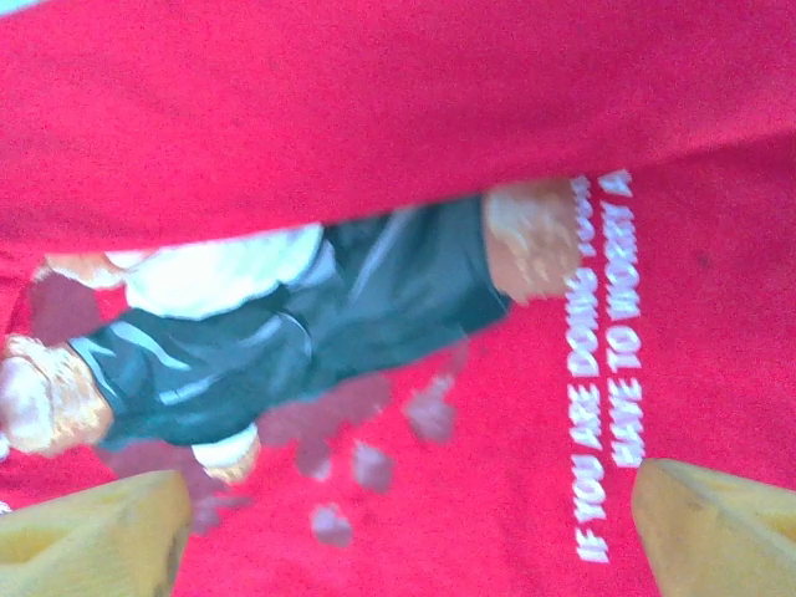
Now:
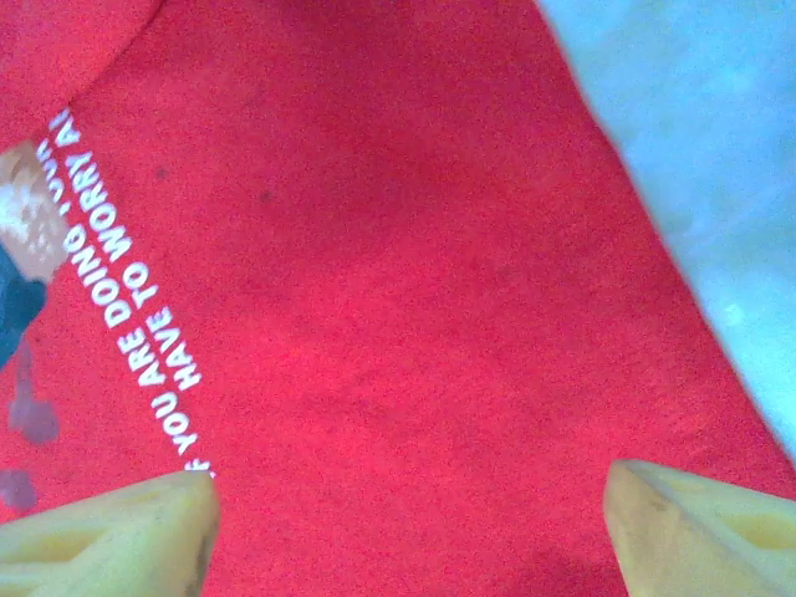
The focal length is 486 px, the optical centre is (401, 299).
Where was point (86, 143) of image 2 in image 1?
[634, 202]
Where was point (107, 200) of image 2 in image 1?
[634, 263]
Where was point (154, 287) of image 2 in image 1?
[639, 362]
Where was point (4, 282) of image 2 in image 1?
[470, 280]
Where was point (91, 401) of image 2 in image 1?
[508, 427]
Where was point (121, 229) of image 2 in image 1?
[635, 295]
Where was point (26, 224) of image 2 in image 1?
[532, 242]
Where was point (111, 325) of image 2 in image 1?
[572, 370]
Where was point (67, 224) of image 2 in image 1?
[580, 263]
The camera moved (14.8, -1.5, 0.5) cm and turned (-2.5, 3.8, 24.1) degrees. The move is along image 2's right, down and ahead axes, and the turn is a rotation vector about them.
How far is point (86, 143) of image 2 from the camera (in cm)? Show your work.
Same point in image 1: (634, 202)
Lens distortion: small
With the camera's turn undone = (634, 202) rotated by (2.5, -3.8, -24.1) degrees = (536, 104)
Shift in x = 536 − 86 = 450 px
Pixels from centre = 536 − 401 = 135 px
Depth = (focal length × move right − pixels from centre × move ahead) / shift = (486 × 14.8 − 135 × 0.5) / 450 = (7192.8 − 67.5) / 450 = 7125.3 / 450 = 15.8 cm
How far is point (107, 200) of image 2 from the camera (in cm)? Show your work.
Same point in image 1: (634, 263)
Lens distortion: small
With the camera's turn undone = (634, 263) rotated by (2.5, -3.8, -24.1) degrees = (560, 160)
Shift in x = 560 − 107 = 453 px
Pixels from centre = 560 − 401 = 159 px
Depth = (focal length × move right − pixels from centre × move ahead) / shift = (486 × 14.8 − 159 × 0.5) / 453 = (7192.8 − 79.5) / 453 = 7113.3 / 453 = 15.7 cm
